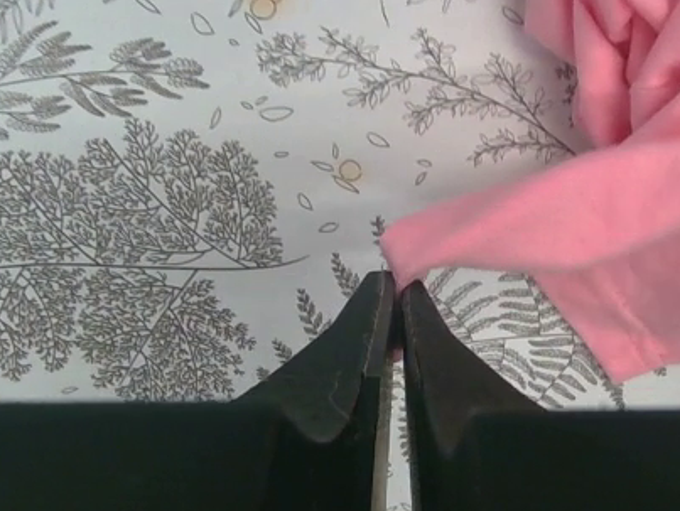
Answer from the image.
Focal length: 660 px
true distance the spot at pixel (269, 22) to the spot at pixel (95, 226) (centimetres): 9.4
the spot at pixel (95, 226) z distance from camera (centimetres): 24.0
the spot at pixel (269, 22) farther than the spot at pixel (299, 414) by (centimetres): 14.6
the spot at pixel (444, 188) → the spot at pixel (652, 326) length (centimetres): 8.5
measured depth of the spot at pixel (444, 188) (centimetres): 22.8
distance from camera to the spot at pixel (7, 103) (centimetres): 23.4
